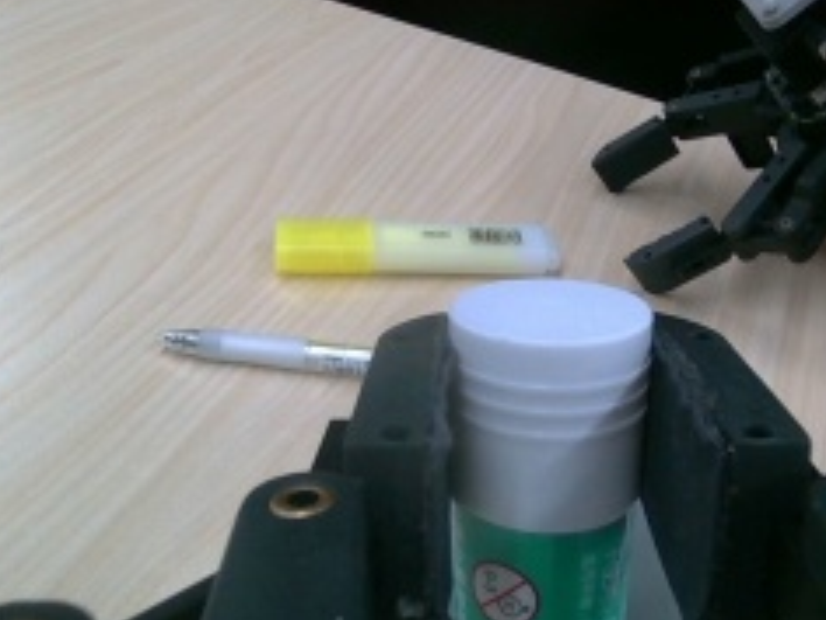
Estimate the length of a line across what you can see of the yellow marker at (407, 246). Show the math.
Actual size ≈ 11.8 cm
Opposite edges: (277, 244), (557, 249)
Size in the image = √((557 − 277)² + (249 − 244)²) = 280 px
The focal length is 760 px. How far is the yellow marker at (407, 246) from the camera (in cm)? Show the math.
Distance = focal length × actual size / size in the image = 760 × 11.8 / 280 = 32.0 cm
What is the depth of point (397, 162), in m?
0.387
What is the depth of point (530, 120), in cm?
43.5
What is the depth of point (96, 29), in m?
0.447
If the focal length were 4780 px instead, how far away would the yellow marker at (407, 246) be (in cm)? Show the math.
Distance = focal length × actual size / size in the image = 4780 × 11.8 / 280 = 201.4 cm
